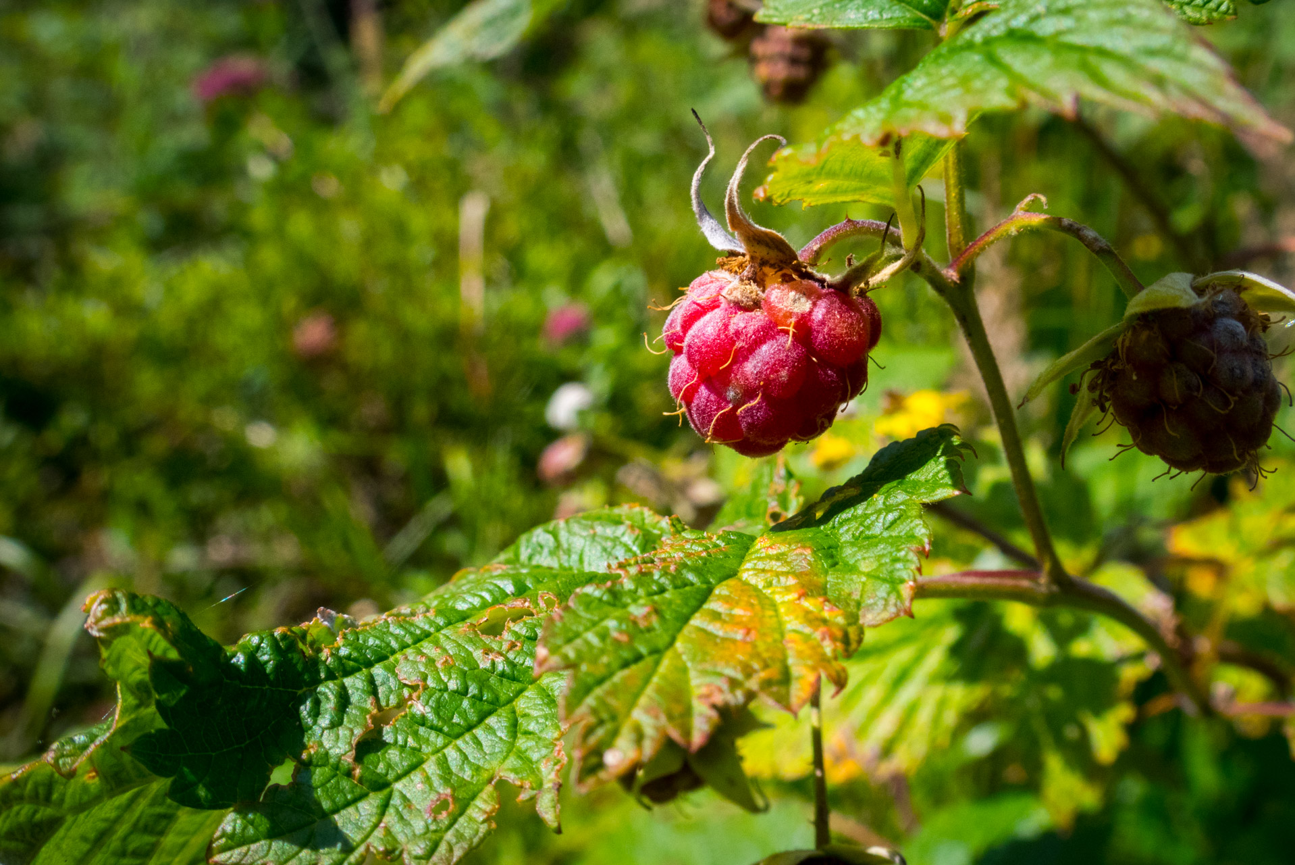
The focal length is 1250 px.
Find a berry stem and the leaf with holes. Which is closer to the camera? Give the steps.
Berry stem: at (1066, 597), depth ≈ 10.8 cm
Leaf with holes: at (742, 609), depth ≈ 8.6 cm
Comparison: 8.6 < 10.8
Closer to the camera: leaf with holes
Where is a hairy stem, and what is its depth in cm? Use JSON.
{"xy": [1000, 413], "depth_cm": 9.8}
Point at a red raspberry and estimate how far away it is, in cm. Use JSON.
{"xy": [763, 335], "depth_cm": 9.1}
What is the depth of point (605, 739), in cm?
7.6
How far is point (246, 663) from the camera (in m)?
0.094
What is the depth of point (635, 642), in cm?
8.2
